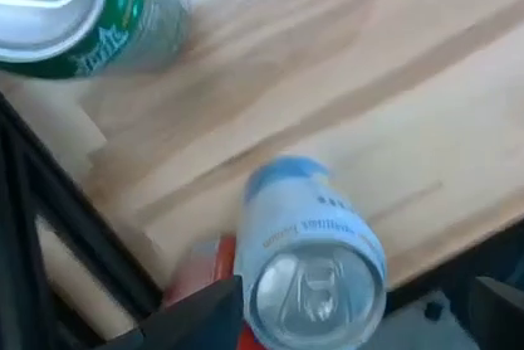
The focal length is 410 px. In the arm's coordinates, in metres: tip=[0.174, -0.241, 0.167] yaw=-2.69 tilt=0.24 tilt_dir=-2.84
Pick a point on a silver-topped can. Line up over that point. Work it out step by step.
Silver-topped can: pixel (309, 252)
Spot straight below the gripper: (316, 227)
Error right in the picture ≈ -0.004 m
Error up in the picture ≈ -0.007 m
Picture right, in the arm's axes = (cos(yaw), sin(yaw)) = (cos(-2.69), sin(-2.69)) = (-0.900, -0.436)
Picture up, in the arm's axes = (-sin(yaw), cos(yaw)) = (0.436, -0.900)
Move = error right * picture right + error up * picture up = -0.004 * (-0.900, -0.436) + (-0.007) * (0.436, -0.900) = (0.001, 0.008) m
Goal = tip + move = (0.174, -0.241) + (0.001, 0.008) = (0.175, -0.233) m
Distance to move = sqrt(0.001^2 + 0.008^2) = 0.008 m
Lined up already (within 0.02 m)? 0.008 < 0.02, so yes
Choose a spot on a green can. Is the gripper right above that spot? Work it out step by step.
Green can: pixel (55, 34)
Spot straight below the gripper: (316, 227)
Error right in the picture ≈ -0.075 m
Error up in the picture ≈ 0.066 m
Picture right, in the arm's axes = (cos(yaw), sin(yaw)) = (cos(-2.69), sin(-2.69)) = (-0.900, -0.436)
Picture up, in the arm's axes = (-sin(yaw), cos(yaw)) = (0.436, -0.900)
Move = error right * picture right + error up * picture up = -0.075 * (-0.900, -0.436) + 0.066 * (0.436, -0.900) = (0.096, -0.027) m
Goal = tip + move = (0.174, -0.241) + (0.096, -0.027) = (0.270, -0.268) m
Distance to move = sqrt(0.096^2 + (-0.027)^2) = 0.100 m
Lined up (within 0.02 m)? 0.100 >= 0.02, so no
